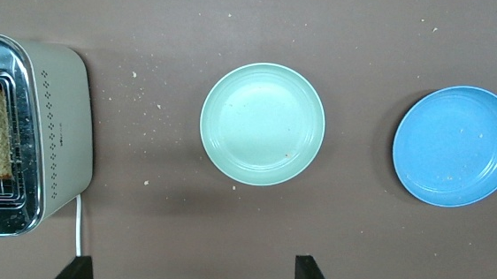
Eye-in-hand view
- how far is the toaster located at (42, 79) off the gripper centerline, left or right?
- Left: 20.2 cm
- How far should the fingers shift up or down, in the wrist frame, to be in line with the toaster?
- Up: 10.6 cm
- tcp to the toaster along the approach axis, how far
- 25.9 cm
